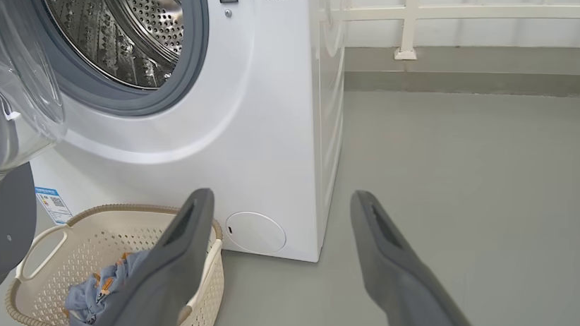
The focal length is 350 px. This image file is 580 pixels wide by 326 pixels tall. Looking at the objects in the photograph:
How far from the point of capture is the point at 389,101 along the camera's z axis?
1.10m

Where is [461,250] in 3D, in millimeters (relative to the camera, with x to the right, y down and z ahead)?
(298, 151, 632)

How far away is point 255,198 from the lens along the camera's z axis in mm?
533

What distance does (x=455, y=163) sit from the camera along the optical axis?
831mm

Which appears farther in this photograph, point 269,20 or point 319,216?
point 319,216

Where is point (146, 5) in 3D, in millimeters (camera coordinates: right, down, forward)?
(-298, -325, 687)

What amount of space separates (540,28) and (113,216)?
4.263 feet

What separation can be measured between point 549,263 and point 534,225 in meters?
0.09

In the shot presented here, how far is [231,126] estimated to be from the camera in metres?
0.46

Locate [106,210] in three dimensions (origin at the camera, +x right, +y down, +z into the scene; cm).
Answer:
(-31.5, 8.2, 58.8)

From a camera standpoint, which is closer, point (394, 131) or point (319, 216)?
point (319, 216)

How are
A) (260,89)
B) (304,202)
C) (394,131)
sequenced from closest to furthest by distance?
(260,89)
(304,202)
(394,131)

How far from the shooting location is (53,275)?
0.53 m

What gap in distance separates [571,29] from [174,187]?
1254 millimetres

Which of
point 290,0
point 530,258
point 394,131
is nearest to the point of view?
point 290,0

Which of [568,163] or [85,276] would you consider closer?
[85,276]

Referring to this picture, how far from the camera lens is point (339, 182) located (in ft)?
2.61

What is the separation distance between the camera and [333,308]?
55.9cm

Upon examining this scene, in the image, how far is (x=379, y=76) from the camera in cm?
109.2

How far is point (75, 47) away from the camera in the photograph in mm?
517

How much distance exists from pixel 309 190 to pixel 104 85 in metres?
0.35

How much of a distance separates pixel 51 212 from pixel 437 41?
3.985ft

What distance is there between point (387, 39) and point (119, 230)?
3.229 ft
